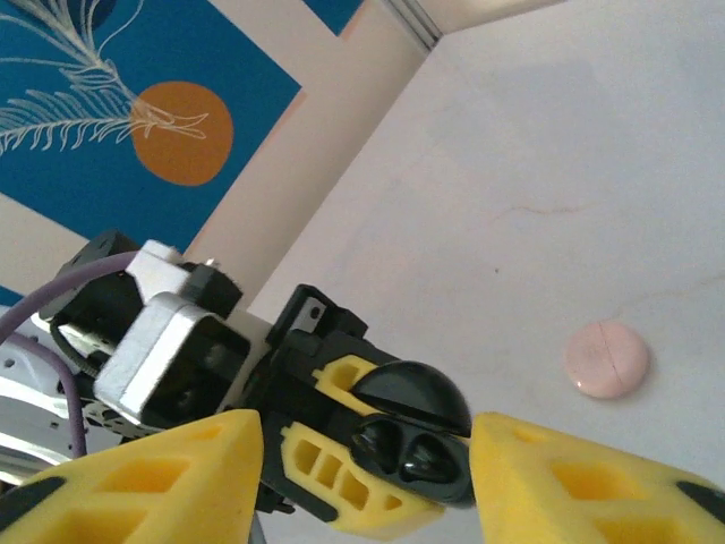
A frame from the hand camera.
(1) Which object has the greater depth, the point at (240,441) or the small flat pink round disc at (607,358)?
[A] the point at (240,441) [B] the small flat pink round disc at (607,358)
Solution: B
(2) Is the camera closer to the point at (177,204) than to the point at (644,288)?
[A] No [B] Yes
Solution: A
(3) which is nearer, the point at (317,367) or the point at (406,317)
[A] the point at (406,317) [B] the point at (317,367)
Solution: B
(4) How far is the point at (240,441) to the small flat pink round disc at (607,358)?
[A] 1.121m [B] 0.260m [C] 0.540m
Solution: B
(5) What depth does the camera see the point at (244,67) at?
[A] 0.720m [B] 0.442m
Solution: A
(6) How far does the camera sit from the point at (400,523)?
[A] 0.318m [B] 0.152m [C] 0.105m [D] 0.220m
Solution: B
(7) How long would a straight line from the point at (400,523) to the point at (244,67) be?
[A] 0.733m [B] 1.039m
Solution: A
